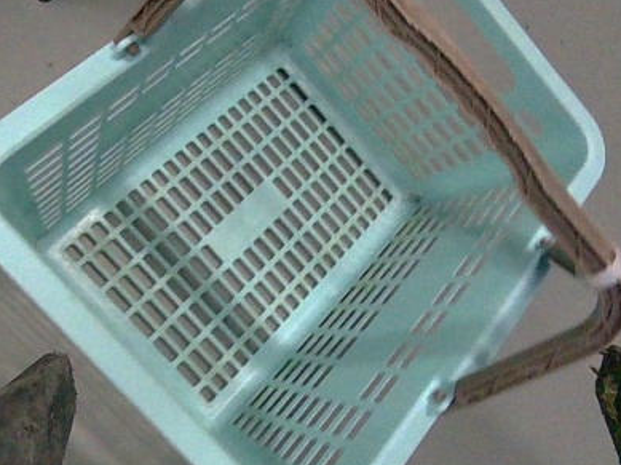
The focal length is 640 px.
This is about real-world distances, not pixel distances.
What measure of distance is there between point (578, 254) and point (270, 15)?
298 millimetres

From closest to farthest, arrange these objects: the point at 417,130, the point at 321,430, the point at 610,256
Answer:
1. the point at 610,256
2. the point at 321,430
3. the point at 417,130

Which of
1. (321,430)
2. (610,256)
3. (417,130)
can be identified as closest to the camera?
(610,256)

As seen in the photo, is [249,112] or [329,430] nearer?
[329,430]

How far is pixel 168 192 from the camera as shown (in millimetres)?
526

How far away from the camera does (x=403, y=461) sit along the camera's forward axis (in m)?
0.364

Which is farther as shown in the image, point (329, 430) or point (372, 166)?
point (372, 166)

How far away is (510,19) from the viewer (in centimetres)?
47.0

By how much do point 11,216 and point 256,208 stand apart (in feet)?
0.790

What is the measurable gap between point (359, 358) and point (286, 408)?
0.215 ft

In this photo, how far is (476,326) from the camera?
40.7cm

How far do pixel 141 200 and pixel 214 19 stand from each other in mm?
184

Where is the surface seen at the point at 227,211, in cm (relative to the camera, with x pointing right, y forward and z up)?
(-7.2, 54.8, 1.8)

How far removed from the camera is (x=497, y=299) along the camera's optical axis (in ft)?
1.373

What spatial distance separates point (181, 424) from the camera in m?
0.303

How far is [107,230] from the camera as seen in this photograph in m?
0.494

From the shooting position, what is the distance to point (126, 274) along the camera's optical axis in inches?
19.43

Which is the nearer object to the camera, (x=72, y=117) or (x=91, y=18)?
(x=72, y=117)

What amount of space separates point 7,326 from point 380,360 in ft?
0.883

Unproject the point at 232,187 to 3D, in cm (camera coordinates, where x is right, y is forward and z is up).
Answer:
(-6.8, 55.2, 3.9)

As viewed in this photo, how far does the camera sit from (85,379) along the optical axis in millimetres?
460

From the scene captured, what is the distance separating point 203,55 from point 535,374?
0.287m

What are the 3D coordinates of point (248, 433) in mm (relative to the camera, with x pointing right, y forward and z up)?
(-46, 468, -149)
